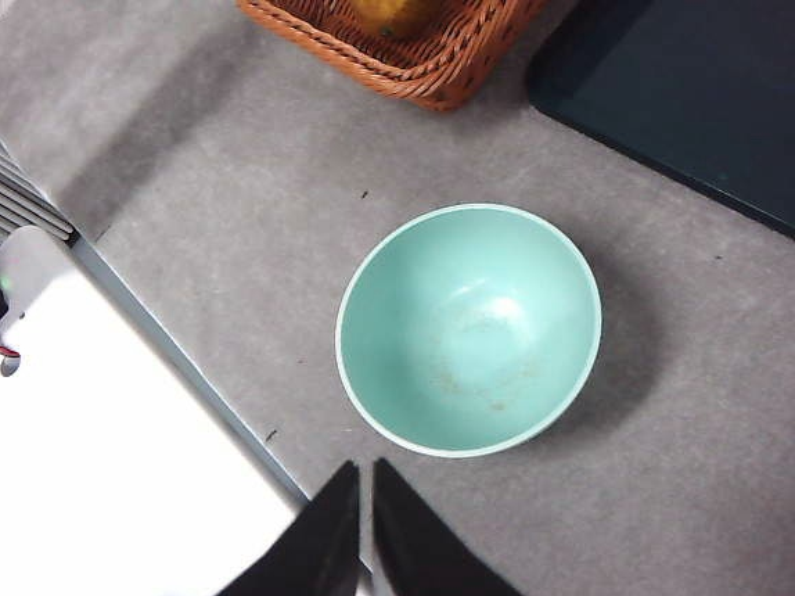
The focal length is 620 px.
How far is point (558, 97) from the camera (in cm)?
35.5
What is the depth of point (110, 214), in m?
0.469
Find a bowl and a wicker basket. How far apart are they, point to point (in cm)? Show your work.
Bowl: at (470, 318), depth ≈ 33.4 cm
Wicker basket: at (432, 69), depth ≈ 32.2 cm
Offset across the image ≈ 12.9 cm
Depth offset = 33.4 - 32.2 = 1.2 cm
Straight-line distance = √(offset across the image² + depth offset²) = √(12.9² + 1.2²) = 13.0 cm
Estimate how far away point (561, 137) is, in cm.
35.0
